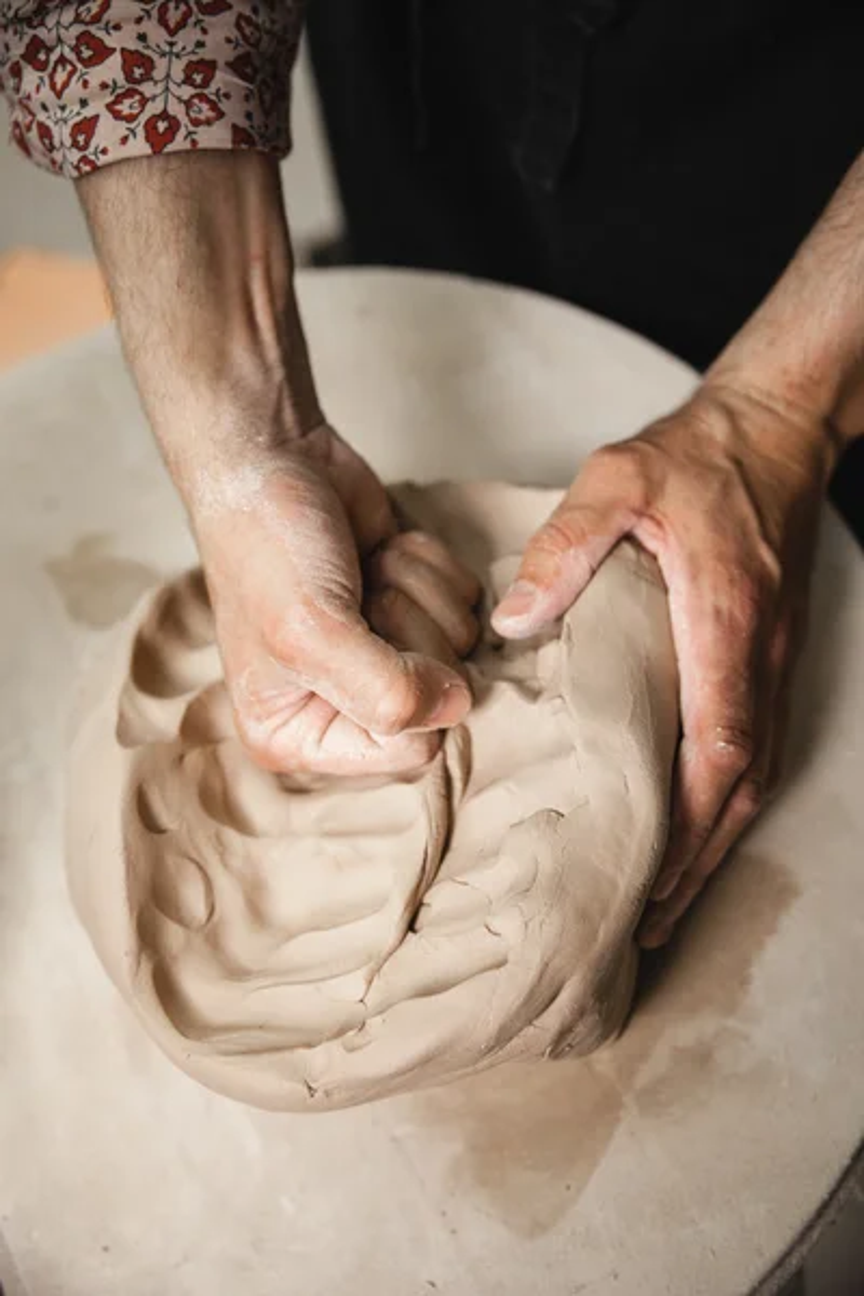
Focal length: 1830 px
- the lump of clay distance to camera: 59.9 centimetres.
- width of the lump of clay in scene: 20.0 centimetres.
